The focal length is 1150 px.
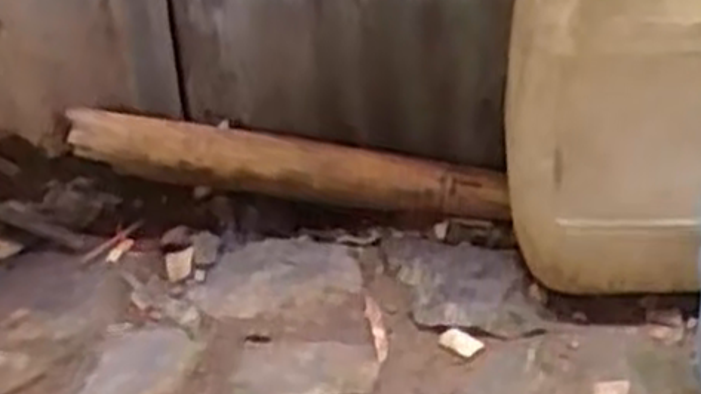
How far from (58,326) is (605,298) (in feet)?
2.015

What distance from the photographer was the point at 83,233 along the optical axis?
4.796 feet

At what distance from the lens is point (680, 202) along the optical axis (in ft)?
4.057

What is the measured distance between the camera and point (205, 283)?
1.366 metres

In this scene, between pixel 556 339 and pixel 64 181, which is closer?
pixel 556 339

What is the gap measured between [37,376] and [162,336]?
0.458 feet

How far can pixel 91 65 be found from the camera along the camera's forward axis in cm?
147.8

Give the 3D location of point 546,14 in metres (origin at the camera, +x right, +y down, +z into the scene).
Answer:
(0.203, -0.190, 1.178)

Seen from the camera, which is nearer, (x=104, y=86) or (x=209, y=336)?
(x=209, y=336)

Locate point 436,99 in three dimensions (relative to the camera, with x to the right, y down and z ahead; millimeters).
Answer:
(119, -134, 1579)

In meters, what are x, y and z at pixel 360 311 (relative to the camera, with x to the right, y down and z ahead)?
(0.013, 0.131, 1.320)

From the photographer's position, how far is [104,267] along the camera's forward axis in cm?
140.7

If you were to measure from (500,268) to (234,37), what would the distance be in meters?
0.433

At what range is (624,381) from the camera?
1193mm

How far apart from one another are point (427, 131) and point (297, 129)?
0.233m

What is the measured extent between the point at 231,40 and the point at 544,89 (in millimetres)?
418

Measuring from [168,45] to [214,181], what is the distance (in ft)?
0.586

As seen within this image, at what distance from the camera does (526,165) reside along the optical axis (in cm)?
126.8

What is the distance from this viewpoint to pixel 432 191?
4.757ft

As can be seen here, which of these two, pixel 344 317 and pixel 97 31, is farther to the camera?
pixel 97 31

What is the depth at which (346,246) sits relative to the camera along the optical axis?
1.399 metres
